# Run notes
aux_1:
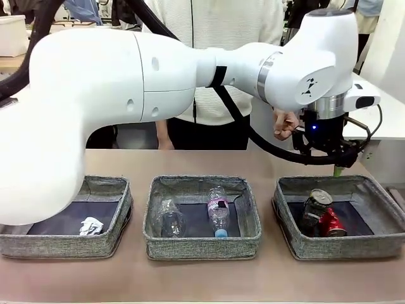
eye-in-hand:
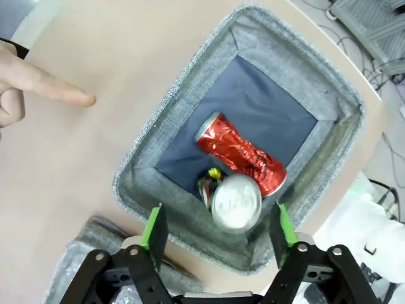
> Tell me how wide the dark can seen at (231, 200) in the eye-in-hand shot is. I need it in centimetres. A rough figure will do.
5 cm or so.
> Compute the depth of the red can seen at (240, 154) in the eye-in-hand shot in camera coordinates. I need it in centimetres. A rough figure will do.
Estimated at 30 cm.
